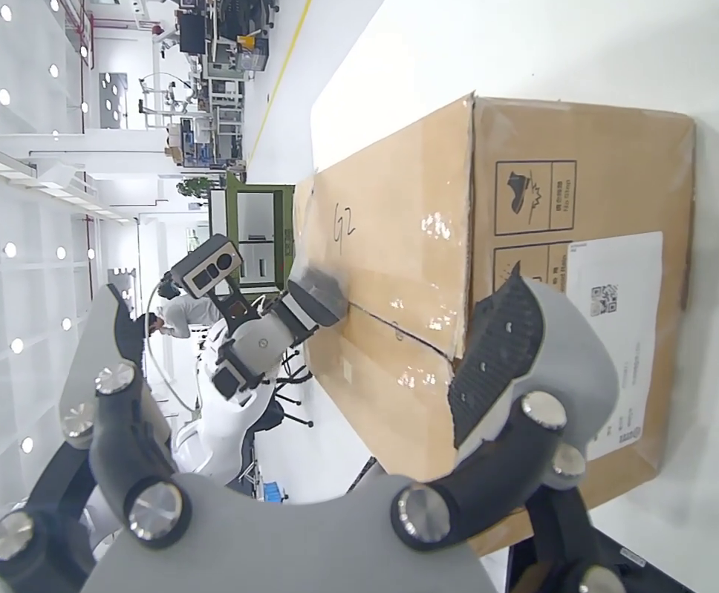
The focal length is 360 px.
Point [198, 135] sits 517 centimeters from the camera.
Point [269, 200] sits 200 centimeters from the camera.
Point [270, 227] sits 203 centimeters from the camera.
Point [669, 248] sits 22 centimeters from the camera.
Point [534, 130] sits 17 centimeters from the camera.
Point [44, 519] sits 6 centimeters from the camera.
